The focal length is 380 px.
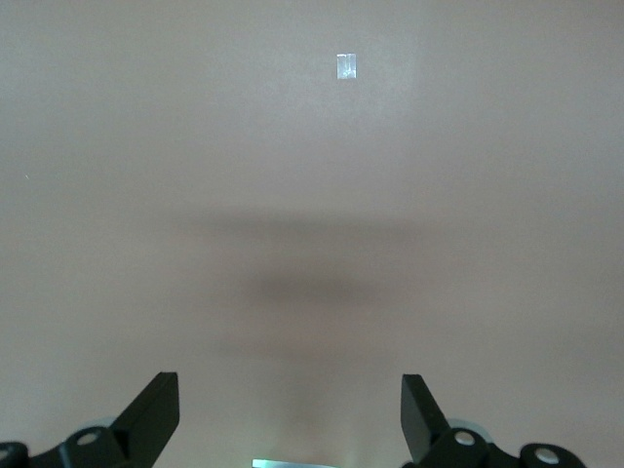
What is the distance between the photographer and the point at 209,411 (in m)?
0.635

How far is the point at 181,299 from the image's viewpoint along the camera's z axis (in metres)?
0.583

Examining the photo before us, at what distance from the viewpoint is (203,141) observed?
522mm

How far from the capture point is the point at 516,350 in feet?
1.924

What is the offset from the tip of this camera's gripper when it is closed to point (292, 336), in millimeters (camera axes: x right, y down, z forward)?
(-24, 93, 429)

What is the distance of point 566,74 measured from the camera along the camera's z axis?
48.5 centimetres

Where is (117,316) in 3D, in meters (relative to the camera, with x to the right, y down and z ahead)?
(-0.313, 0.124, 0.594)

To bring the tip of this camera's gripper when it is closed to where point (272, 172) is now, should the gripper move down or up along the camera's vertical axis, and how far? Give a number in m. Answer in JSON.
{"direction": "up", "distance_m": 0.155}

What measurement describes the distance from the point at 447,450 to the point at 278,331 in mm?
509

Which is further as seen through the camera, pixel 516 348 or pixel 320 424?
pixel 320 424

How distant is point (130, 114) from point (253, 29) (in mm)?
204

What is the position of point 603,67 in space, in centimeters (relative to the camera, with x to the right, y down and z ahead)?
(37.0, -21.9, 48.2)

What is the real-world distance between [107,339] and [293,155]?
0.422 m

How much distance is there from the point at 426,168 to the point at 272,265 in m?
0.261

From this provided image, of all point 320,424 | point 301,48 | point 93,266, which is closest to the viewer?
point 301,48

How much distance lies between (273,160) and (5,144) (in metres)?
0.382

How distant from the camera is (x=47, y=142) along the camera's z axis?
0.529 m

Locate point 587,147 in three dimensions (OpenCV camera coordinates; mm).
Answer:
(369, -123, 507)

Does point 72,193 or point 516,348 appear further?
point 516,348

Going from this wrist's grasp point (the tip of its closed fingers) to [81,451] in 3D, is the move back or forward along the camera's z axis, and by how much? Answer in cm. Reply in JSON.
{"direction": "back", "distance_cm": 6.6}

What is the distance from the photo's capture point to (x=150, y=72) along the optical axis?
0.501 metres

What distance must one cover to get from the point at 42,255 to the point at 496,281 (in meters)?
0.688

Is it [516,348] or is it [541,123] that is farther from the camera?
[516,348]

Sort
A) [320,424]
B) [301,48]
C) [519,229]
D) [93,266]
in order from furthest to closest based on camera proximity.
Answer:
[320,424] > [93,266] > [519,229] > [301,48]

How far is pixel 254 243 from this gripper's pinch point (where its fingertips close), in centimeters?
40.4

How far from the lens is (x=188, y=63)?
49.7 centimetres

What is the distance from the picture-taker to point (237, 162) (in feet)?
1.731
